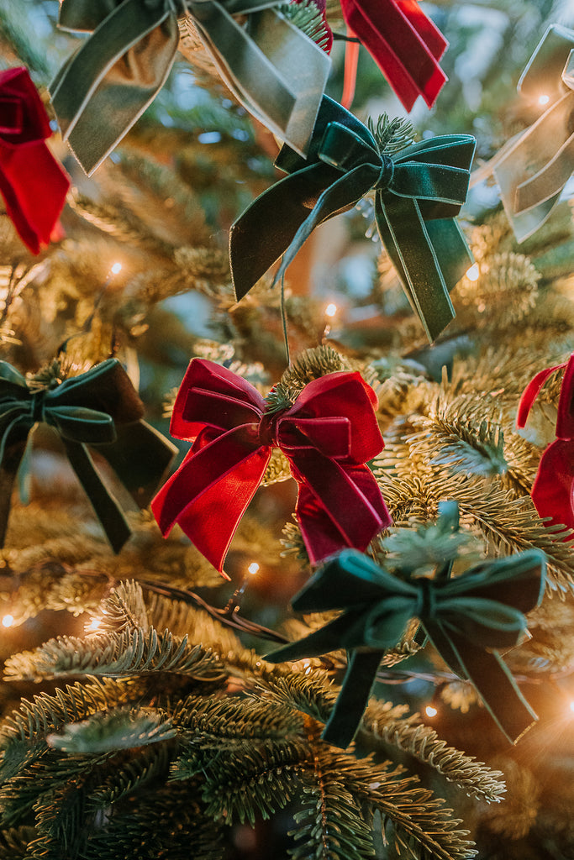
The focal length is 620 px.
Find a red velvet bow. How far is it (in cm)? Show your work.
Pixel: (246, 455)
Endpoints: (187, 455), (370, 470)
Size in pixels = √((370 − 187)² + (470 − 455)²) = 184 px
True size ≈ 9.8 cm
Depth = focal length × true size / size in pixels = 620 × 9.8 / 184 = 33.0 cm
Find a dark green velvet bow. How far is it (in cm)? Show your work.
Pixel: (441, 619)
Endpoints: (265, 658), (524, 627)
Size in pixels = √((524 − 265)² + (658 − 627)²) = 261 px
True size ≈ 11.1 cm
Depth = focal length × true size / size in pixels = 620 × 11.1 / 261 = 26.4 cm
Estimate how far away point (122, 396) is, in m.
0.376
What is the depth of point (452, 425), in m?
0.357
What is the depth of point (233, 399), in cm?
33.4
